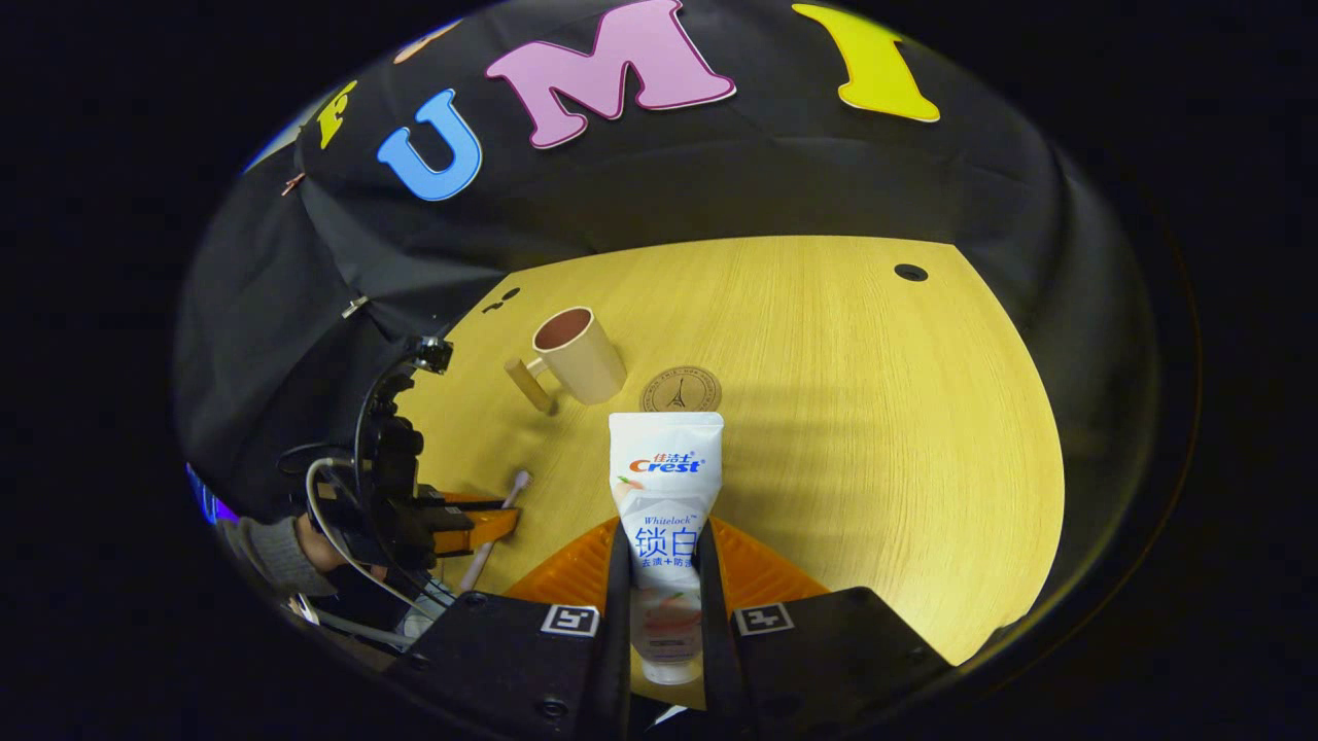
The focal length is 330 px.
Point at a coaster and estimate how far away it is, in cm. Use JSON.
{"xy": [681, 391], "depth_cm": 35.4}
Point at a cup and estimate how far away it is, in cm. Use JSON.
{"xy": [579, 354], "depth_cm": 33.9}
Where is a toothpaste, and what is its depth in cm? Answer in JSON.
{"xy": [664, 494], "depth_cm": 13.0}
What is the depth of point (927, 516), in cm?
16.9
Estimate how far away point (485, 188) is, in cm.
53.5
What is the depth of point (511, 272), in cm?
81.6
